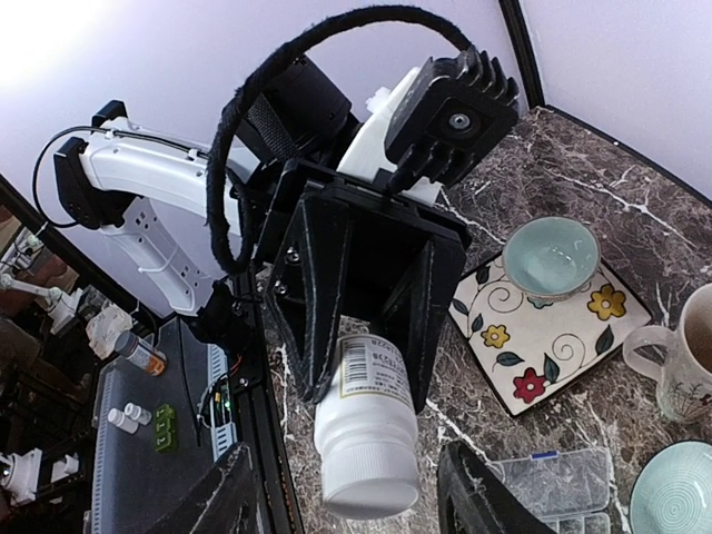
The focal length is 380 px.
> If you measured straight from the surface at (x=363, y=61) to the surface at (x=374, y=193) with a ruler, what would you get (inches)?
21.7
> Quick one: the surface at (x=363, y=61) or the surface at (x=146, y=191), which is farther out from the camera?
surface at (x=363, y=61)
> What's the range from the camera to the surface at (x=525, y=71) (inches)?
26.7
> Report the depth value at the surface at (x=575, y=69). Answer in inches.
21.7
> Depth to the surface at (x=136, y=409), please. Answer in inches.
24.2
> Compared with the surface at (x=454, y=61), is the surface at (x=374, y=193) closer to the camera? (yes/no)
No.
